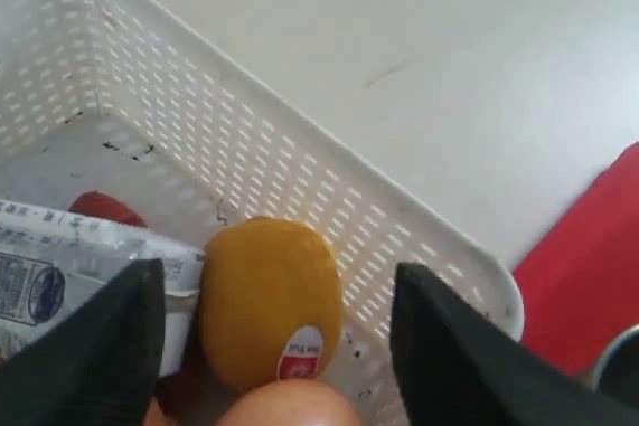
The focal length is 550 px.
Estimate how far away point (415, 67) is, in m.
0.332
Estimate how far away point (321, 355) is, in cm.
18.8
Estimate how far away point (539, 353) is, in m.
0.239
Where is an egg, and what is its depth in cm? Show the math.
Location: (287, 413)
Edge pixels: (226, 413), (357, 413)
Size in pixels = 357 - 226 = 131 px
Physical size ≈ 4.1 cm
Depth = focal length × physical size / size in pixels = 550 × 4.1 / 131 = 17.2 cm
